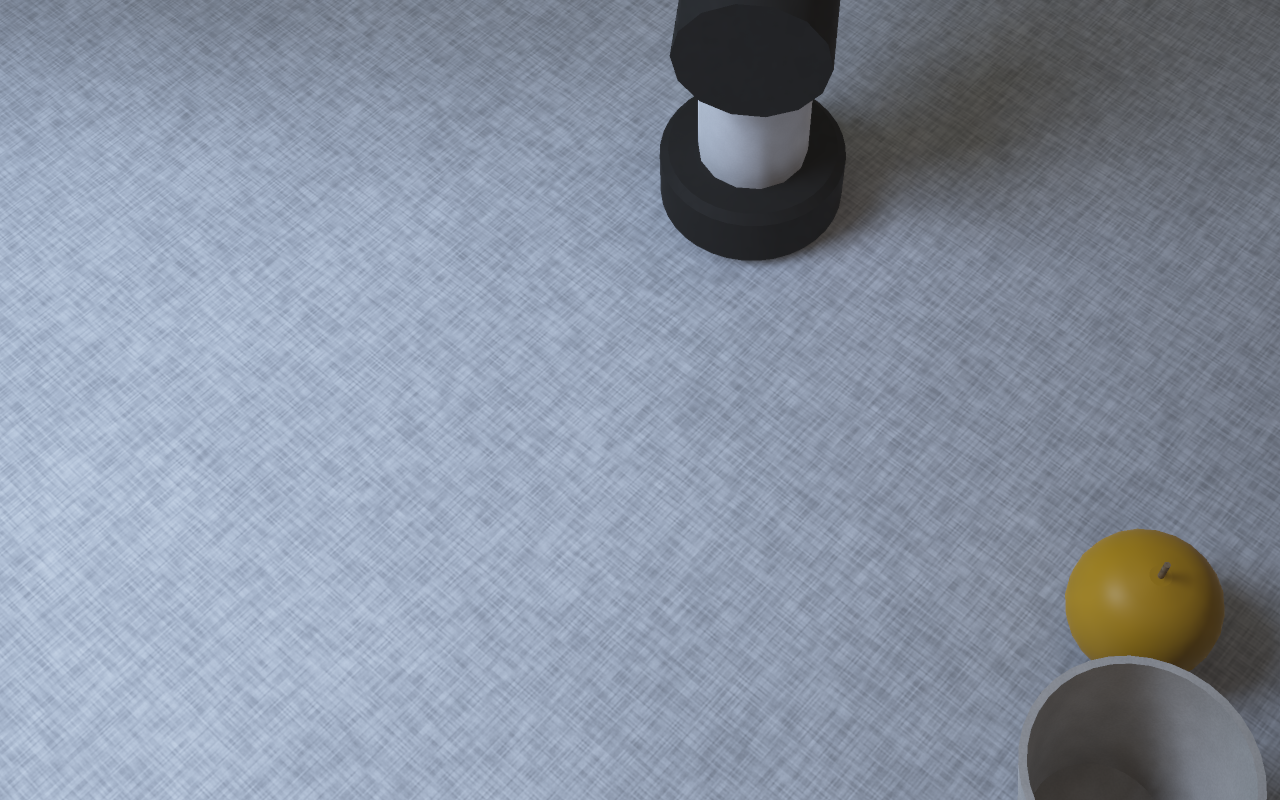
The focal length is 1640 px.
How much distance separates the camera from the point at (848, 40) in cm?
It's 84.0 cm away.

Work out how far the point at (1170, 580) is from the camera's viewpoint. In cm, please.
It's 62.3 cm away.

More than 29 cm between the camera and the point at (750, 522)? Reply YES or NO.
YES

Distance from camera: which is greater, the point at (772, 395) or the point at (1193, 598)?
Looks like the point at (772, 395).

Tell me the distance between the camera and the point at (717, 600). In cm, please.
Its depth is about 68.4 cm.

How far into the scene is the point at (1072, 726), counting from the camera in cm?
61.4 cm.

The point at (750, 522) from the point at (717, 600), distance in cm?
Close to 3.9 cm.

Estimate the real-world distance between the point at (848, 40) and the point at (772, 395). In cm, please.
Roughly 21.7 cm.

